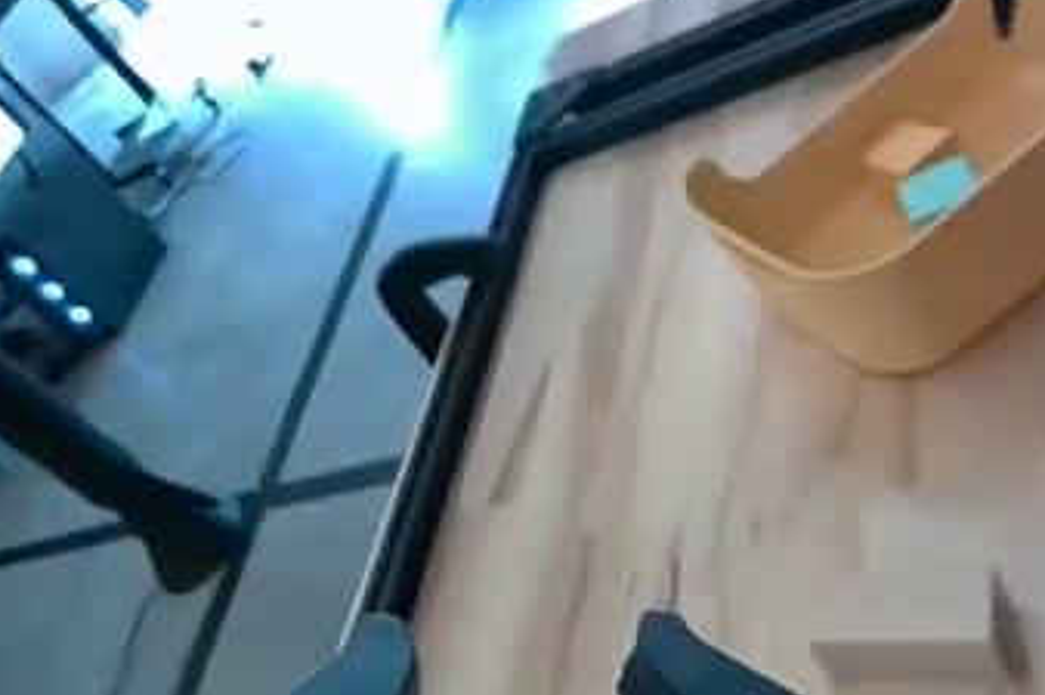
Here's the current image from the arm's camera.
**Question:** If you covered the half of the photo that does show the pale wooden block at 913,622, which half would stay visible, left or right?
A. right
B. left
**Answer:** B

**Question:** With pixel x increasing to the right, is the image centre's x minus the pale wooden block at 913,622's x-coordinate negative or positive?
A. negative
B. positive
**Answer:** A

